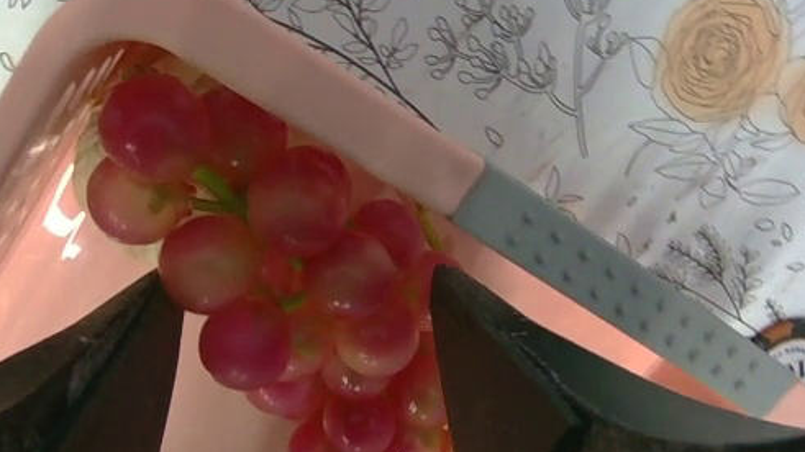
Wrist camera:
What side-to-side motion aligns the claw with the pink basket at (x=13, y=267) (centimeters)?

Left: 7.7 cm.

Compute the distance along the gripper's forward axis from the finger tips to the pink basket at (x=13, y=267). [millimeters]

Around 23 mm.

